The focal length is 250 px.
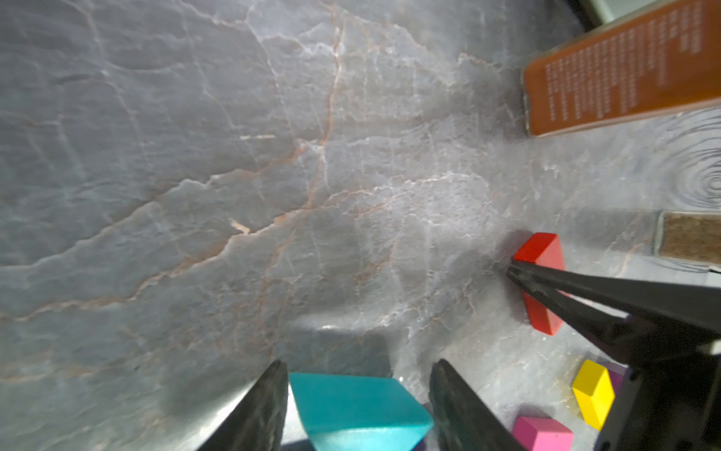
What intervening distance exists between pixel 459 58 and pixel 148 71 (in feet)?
0.430

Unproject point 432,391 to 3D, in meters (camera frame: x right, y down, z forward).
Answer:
(0.028, 0.056, 0.092)

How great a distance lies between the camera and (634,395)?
12.5cm

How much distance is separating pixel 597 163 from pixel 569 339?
0.456 ft

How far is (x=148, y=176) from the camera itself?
0.253 feet

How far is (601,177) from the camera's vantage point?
211mm

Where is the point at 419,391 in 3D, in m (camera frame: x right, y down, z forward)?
(0.035, 0.085, 0.140)

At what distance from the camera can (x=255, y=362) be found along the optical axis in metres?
0.098

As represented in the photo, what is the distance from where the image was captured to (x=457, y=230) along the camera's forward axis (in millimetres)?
140

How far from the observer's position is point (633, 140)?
0.230m

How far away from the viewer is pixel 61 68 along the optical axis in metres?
0.067

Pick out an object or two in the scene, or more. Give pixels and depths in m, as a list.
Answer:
- teal wedge (359,410): 0.094 m

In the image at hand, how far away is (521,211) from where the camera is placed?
6.49 inches

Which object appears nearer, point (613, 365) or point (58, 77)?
point (58, 77)

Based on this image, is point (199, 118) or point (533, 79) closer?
point (199, 118)

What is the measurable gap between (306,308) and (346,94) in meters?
0.084

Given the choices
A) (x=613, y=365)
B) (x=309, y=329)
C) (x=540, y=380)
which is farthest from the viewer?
(x=613, y=365)

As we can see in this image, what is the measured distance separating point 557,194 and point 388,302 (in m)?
0.154
